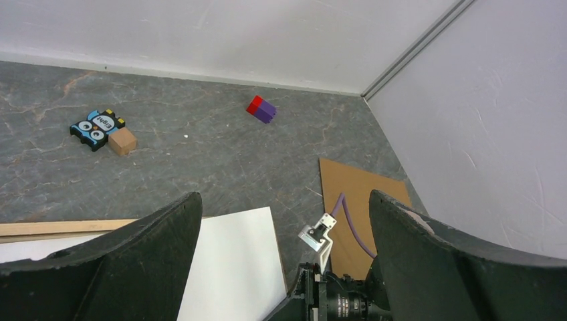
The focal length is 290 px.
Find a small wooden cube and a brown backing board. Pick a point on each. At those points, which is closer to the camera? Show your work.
Small wooden cube: pixel (123, 140), depth ~ 46.3 cm
Brown backing board: pixel (347, 180), depth ~ 72.8 cm
Depths: 46.3 < 72.8
Closer: small wooden cube
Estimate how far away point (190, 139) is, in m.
0.562
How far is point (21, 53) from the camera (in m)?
0.482
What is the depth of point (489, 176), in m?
0.737
